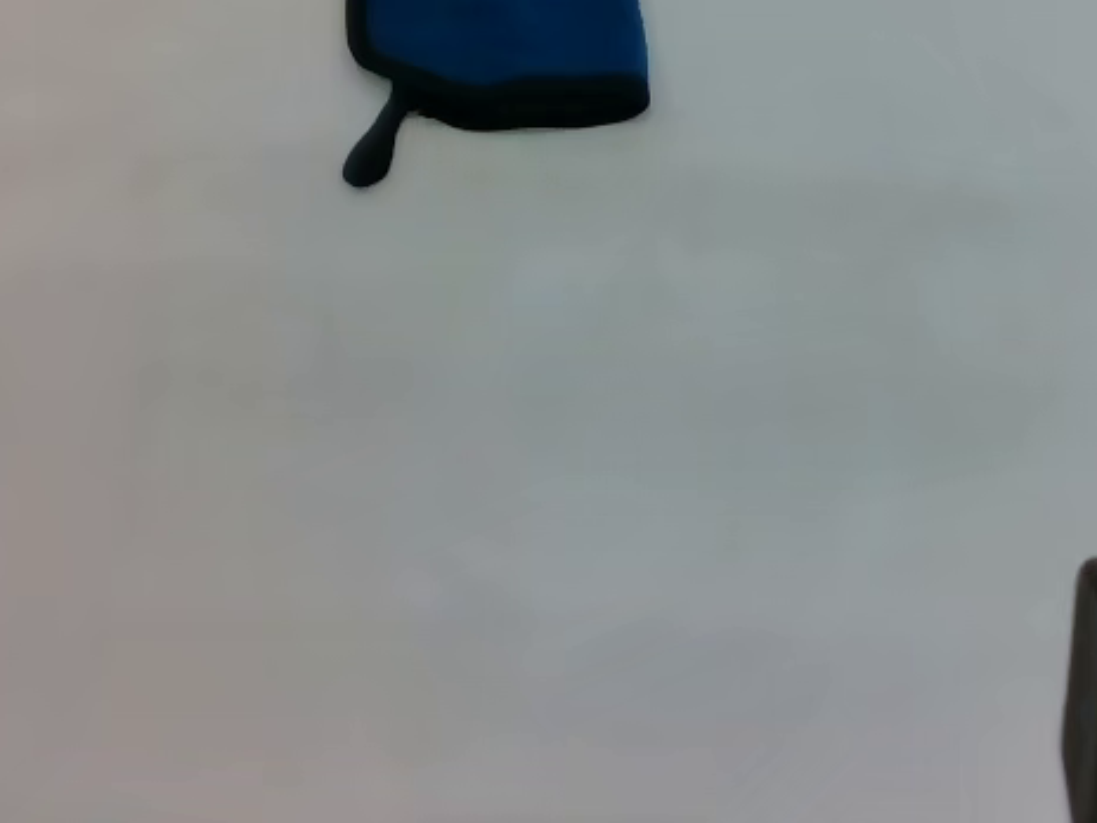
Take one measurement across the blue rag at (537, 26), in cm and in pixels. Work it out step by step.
Actual span ≈ 11.3 cm
Edge pixels: (348, 36), (641, 21)
Span in the image = √((641 - 348)² + (36 - 21)²) = 293 px
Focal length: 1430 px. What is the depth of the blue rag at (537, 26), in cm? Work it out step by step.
Distance = focal length · actual span / span in the image = 1430 · 11.3 / 293 = 55.2 cm
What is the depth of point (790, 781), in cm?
44.0
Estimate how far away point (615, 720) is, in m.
0.445
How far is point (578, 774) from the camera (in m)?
0.437
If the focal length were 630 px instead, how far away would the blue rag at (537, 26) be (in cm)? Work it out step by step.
Distance = focal length · actual span / span in the image = 630 · 11.3 / 293 = 24.3 cm
